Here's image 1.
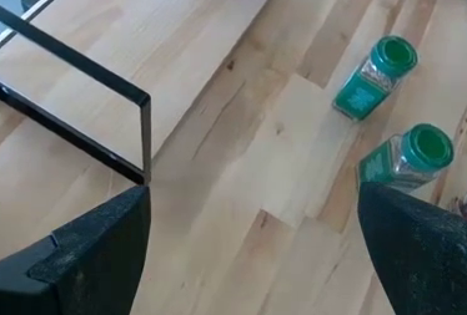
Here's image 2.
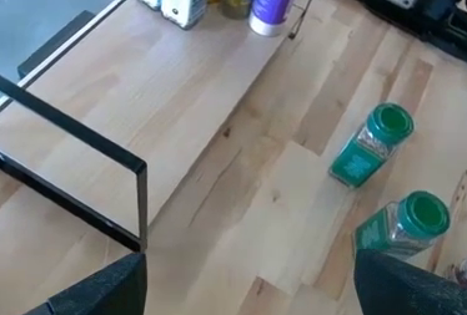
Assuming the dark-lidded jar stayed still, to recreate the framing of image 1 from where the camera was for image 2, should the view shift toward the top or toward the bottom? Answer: toward the bottom
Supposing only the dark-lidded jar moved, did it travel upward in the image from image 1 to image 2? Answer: no
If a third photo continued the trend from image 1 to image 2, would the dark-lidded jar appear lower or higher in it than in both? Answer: lower
